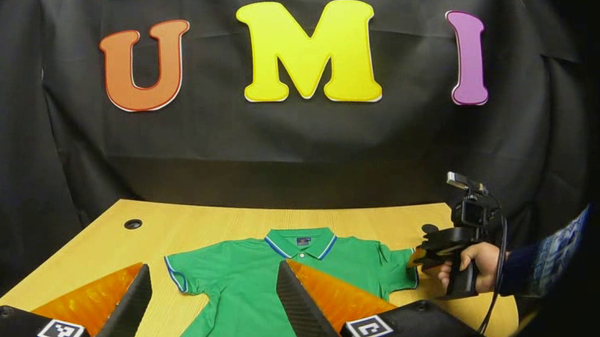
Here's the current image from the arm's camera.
From where the picture was taken, the wooden table at (203, 229) is about 619 millimeters away.
The green polo shirt at (235, 327) is at a depth of 337 millimeters.
Relative to the camera, the point at (192, 53) sits at a depth of 571 millimeters.
